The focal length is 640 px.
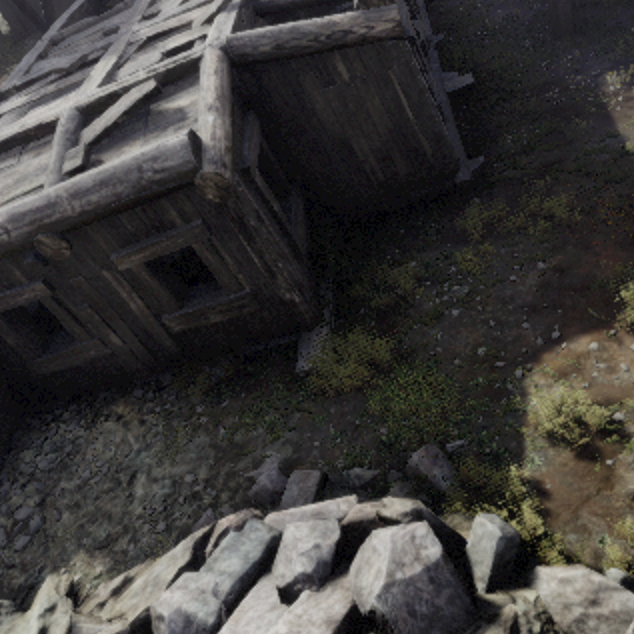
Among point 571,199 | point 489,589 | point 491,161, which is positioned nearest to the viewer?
point 489,589

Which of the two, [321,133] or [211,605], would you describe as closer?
[211,605]

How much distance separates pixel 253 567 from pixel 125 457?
332 cm

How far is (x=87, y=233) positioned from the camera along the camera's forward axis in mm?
7945

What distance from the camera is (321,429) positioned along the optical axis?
25.3ft

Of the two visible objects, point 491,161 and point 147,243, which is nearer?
point 147,243

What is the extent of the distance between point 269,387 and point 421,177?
400cm

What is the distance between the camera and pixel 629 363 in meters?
6.67

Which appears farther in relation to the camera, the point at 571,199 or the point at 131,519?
the point at 571,199

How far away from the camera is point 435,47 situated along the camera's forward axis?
13.0 meters

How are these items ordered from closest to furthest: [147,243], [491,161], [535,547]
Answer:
[535,547] → [147,243] → [491,161]

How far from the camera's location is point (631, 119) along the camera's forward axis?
9.54m

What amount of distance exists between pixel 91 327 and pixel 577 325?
6384 millimetres

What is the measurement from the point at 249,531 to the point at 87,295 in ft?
13.2

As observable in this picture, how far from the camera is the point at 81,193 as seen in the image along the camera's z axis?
7538 mm

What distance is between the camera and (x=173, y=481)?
8064 mm

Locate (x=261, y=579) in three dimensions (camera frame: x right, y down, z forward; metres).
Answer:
(-0.49, 2.40, 5.98)

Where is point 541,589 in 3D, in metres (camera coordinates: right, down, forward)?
(1.82, 2.19, 5.09)

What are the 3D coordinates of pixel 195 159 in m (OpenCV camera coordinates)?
(-1.32, -1.75, 7.13)

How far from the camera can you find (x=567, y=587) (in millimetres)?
4906

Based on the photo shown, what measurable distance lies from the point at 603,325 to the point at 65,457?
7280 mm

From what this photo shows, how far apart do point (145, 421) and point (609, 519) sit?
6086 millimetres

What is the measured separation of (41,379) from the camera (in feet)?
32.3
